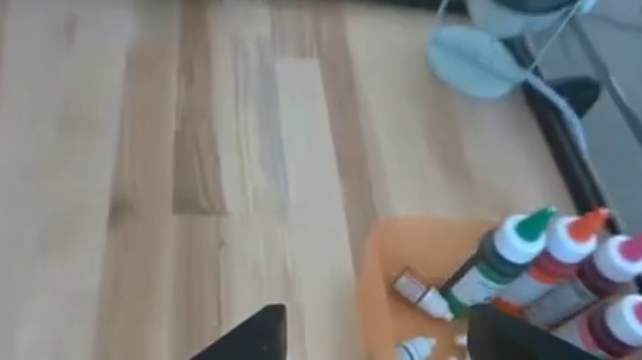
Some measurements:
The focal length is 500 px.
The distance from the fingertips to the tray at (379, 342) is 20.2 centimeters.
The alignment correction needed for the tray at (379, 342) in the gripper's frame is 1.9 centimeters to the right and 11.1 centimeters down.
